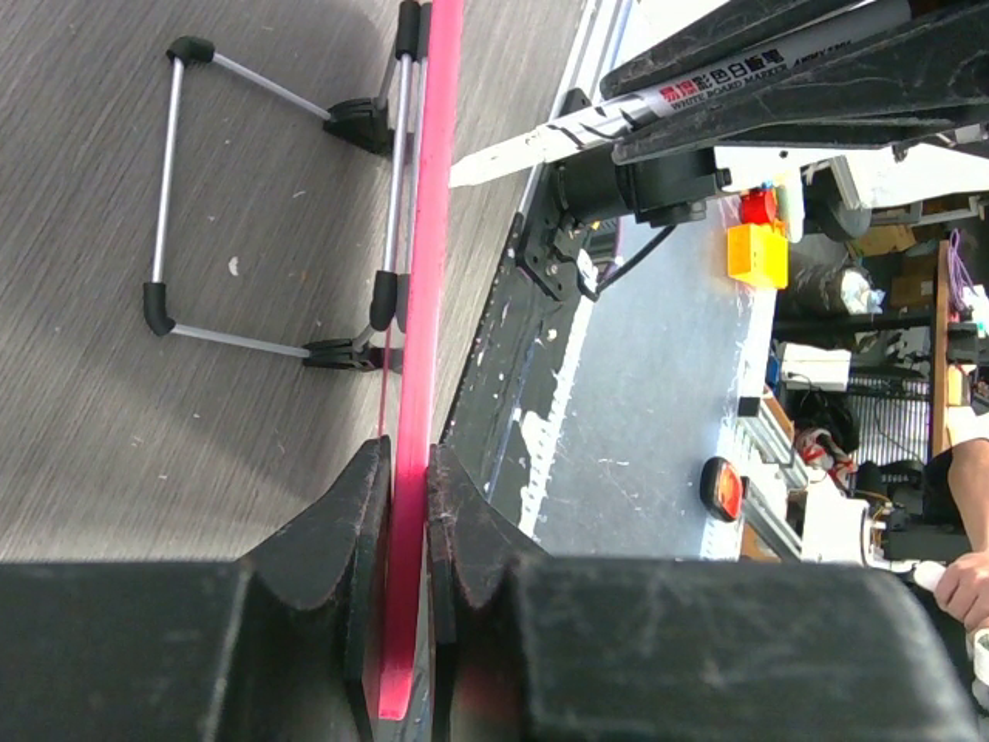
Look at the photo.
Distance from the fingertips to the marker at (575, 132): 9.6 centimetres.
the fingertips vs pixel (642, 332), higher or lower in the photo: Lower.
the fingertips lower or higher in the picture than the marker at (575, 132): Lower.
